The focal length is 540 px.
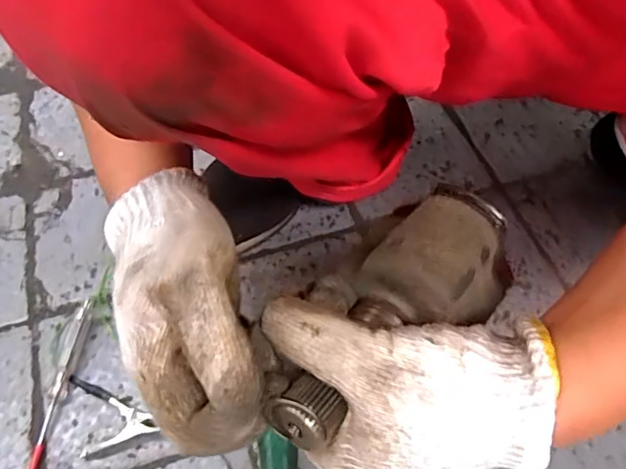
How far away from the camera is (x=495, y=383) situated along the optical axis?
215 millimetres

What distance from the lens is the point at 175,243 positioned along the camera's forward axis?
251mm

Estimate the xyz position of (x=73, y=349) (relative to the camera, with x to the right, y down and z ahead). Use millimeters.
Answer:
(-197, 95, 456)

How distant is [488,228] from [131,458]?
0.316m

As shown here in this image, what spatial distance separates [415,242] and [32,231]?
0.415 m

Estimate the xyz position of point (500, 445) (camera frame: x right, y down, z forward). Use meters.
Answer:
(0.074, 0.083, 0.213)

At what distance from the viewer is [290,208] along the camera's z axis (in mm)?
542

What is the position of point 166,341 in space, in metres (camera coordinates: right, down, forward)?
(-0.067, 0.049, 0.251)

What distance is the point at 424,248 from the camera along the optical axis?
268mm

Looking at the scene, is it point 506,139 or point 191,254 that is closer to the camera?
point 191,254

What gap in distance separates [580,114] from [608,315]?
470 mm

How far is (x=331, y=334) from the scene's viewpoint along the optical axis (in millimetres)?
232

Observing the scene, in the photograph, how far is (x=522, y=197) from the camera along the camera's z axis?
548 mm

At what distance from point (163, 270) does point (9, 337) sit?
1.010 feet

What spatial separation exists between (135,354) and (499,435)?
0.527 ft

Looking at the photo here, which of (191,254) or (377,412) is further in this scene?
(191,254)

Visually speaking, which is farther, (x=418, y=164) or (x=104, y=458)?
(x=418, y=164)

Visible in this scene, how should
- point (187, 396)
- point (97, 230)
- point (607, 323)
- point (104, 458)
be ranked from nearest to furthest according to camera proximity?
point (607, 323), point (187, 396), point (104, 458), point (97, 230)

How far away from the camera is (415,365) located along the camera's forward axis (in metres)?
0.217

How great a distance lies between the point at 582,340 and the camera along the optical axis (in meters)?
0.211

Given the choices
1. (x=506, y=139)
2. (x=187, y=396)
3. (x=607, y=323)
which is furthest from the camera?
(x=506, y=139)

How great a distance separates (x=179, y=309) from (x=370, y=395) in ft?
0.297

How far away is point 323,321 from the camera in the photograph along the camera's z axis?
0.239 m
